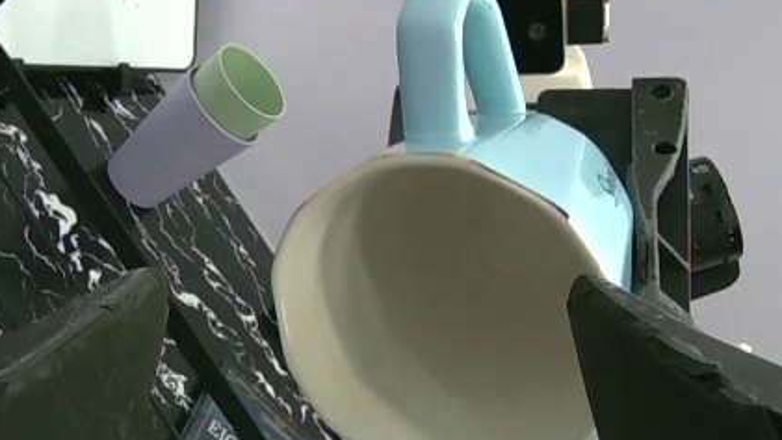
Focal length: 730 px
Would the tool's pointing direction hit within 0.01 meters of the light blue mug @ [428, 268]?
no
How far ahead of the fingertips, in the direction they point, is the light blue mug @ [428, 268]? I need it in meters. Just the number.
0.020
